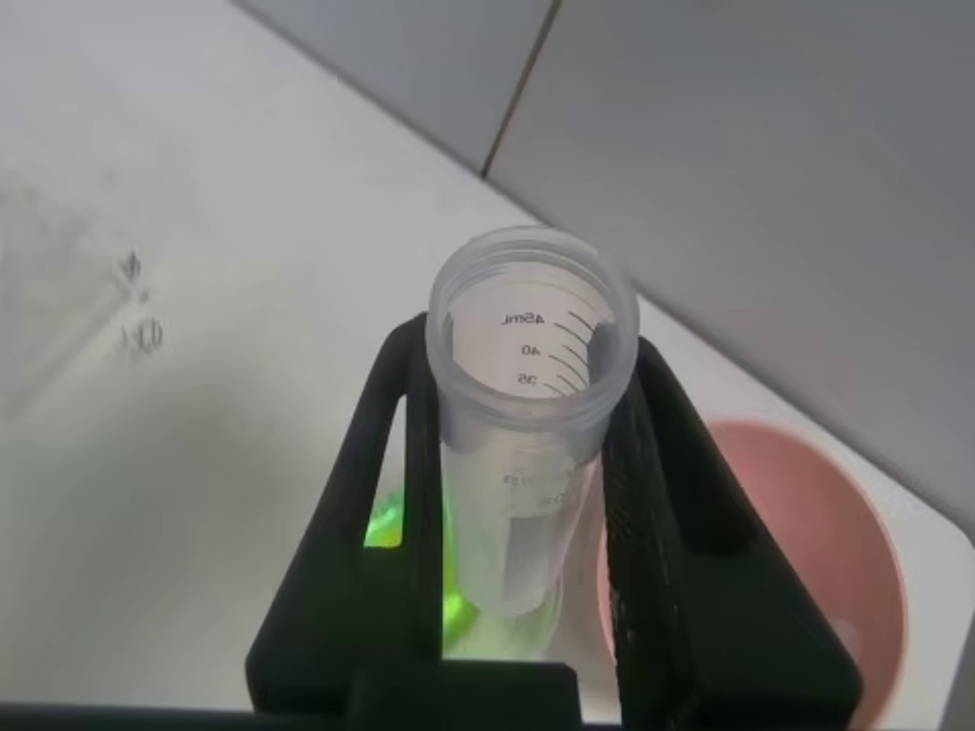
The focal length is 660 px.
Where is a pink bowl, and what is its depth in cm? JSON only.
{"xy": [813, 506], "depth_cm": 32.5}
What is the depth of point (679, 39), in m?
0.259
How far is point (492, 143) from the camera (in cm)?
37.2
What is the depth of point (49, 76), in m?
0.365
